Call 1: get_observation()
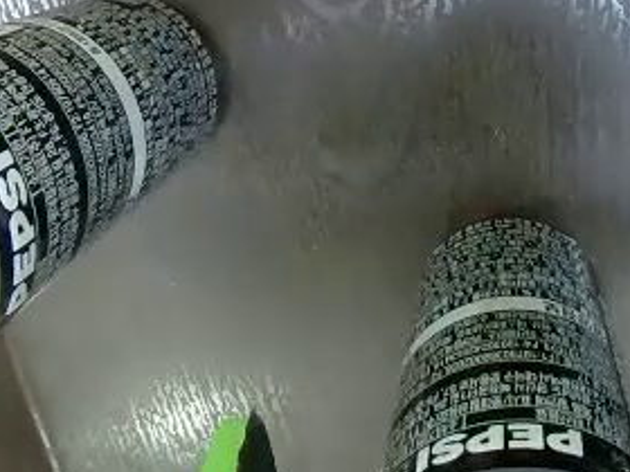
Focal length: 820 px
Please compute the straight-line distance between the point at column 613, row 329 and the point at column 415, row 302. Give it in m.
0.059

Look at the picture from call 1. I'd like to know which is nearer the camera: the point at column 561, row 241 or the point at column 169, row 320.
point at column 561, row 241

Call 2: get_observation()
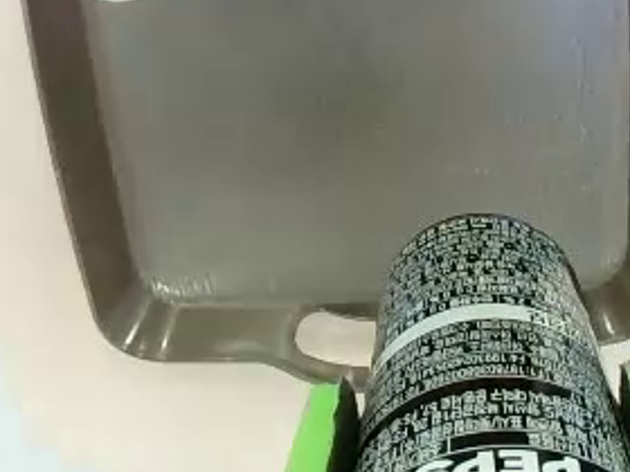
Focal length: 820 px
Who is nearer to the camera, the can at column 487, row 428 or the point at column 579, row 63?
can at column 487, row 428

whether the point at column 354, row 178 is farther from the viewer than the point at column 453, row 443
Yes

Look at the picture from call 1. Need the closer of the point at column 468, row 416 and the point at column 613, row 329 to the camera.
point at column 468, row 416

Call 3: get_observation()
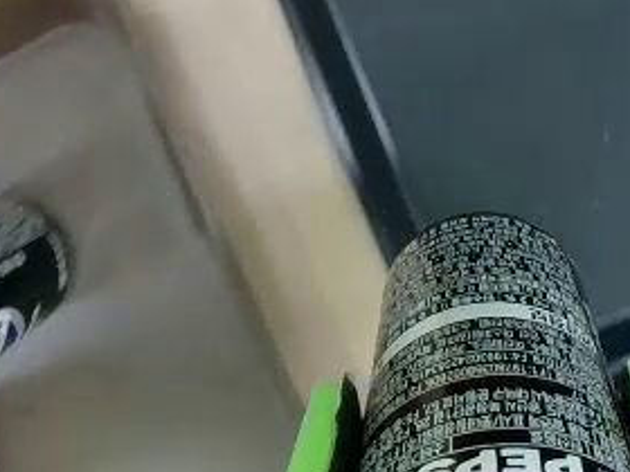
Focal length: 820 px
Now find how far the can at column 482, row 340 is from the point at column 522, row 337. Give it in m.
0.007

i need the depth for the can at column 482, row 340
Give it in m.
0.133

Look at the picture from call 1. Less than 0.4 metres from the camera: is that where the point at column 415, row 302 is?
Yes

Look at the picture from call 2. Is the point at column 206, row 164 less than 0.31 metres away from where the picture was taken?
No

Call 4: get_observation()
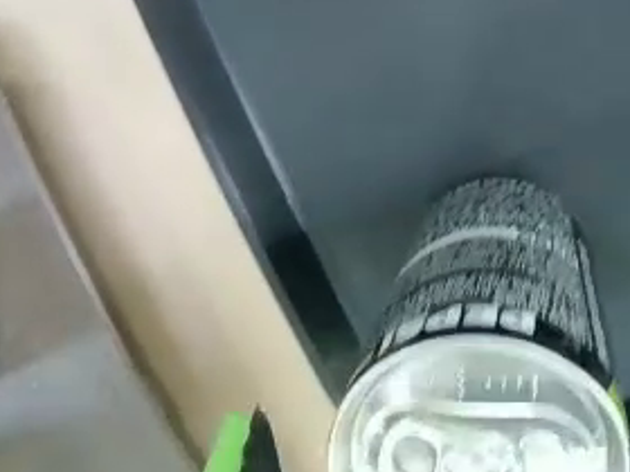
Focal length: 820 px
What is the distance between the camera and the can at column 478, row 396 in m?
0.128

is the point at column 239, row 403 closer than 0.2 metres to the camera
No

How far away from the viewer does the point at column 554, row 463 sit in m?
0.129

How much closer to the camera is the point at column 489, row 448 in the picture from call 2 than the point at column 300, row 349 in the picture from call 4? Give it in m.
0.146

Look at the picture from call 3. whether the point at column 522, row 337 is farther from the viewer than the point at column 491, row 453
Yes

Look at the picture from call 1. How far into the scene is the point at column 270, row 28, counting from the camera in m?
0.215

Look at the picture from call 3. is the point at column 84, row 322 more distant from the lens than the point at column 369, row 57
Yes

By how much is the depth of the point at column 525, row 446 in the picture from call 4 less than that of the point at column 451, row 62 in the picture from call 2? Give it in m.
0.220

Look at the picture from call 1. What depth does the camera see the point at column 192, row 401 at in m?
0.271

